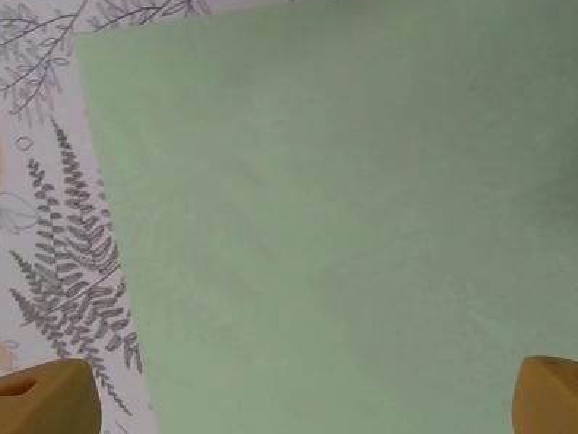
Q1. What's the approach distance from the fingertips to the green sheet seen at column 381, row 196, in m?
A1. Approx. 0.052 metres

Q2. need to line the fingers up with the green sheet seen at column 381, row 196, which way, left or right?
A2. Right

